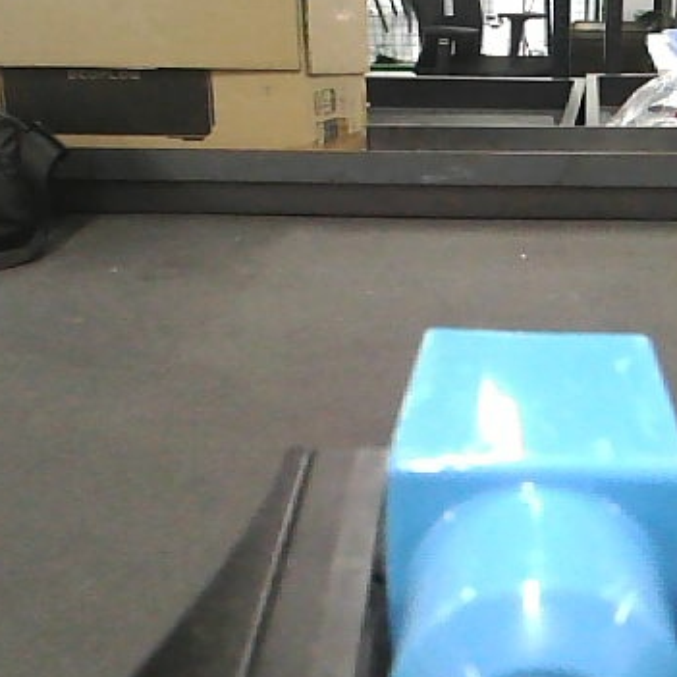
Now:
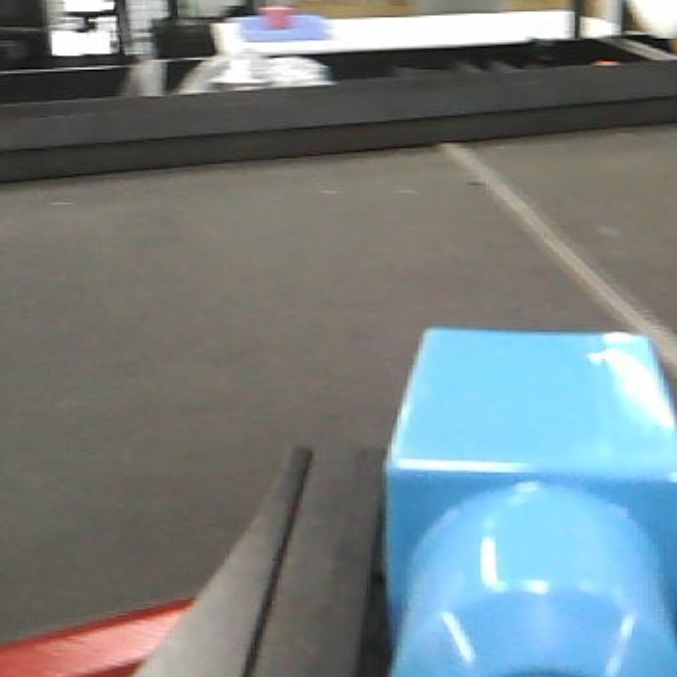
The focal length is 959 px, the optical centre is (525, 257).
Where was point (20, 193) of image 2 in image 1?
[482, 235]
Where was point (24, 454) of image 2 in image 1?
hidden
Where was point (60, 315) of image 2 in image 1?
hidden
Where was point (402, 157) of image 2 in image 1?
out of view
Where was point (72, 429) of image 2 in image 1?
hidden
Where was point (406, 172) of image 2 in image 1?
out of view
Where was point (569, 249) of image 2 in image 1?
out of view
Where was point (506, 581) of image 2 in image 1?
moved
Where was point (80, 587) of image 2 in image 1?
out of view
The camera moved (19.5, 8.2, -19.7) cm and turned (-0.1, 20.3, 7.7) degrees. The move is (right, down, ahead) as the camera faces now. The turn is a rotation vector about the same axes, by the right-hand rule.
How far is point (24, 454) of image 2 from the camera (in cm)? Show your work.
In image 1: hidden, so can't triangulate
Depth ≈ 62.8 cm
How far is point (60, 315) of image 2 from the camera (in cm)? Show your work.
In image 1: hidden, so can't triangulate
Depth ≈ 82.4 cm
